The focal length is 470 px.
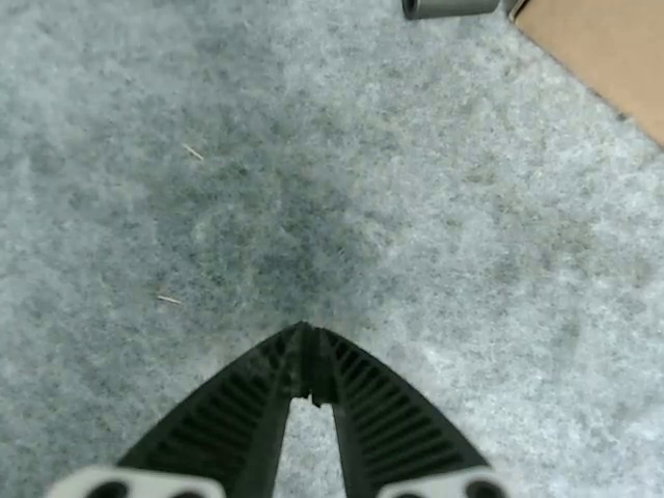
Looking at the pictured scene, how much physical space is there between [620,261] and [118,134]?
18.4 cm

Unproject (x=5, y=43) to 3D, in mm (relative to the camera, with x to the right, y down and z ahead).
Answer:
(-115, -70, 158)

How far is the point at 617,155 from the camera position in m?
0.185

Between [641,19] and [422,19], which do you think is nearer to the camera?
[641,19]

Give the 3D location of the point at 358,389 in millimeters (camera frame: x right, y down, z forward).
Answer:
(3, 31, 105)

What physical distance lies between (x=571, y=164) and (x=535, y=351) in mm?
74

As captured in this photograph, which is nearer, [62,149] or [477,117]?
[62,149]

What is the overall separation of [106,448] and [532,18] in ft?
0.678

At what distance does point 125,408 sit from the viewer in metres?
0.139

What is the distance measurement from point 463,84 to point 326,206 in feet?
0.244

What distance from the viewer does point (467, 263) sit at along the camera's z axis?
0.164 meters

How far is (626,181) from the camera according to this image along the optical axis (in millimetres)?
183

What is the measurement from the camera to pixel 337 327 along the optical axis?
15.1 centimetres

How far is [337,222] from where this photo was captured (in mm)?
160

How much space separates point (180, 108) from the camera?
0.161 m

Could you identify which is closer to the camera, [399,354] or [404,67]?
[399,354]

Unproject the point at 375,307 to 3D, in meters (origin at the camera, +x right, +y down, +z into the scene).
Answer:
(0.010, 0.019, 0.155)

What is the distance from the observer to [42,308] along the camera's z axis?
140 mm

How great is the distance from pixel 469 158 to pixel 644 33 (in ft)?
0.224

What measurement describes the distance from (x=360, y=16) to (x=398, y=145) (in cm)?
5.4

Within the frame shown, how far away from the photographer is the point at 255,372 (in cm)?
10.5
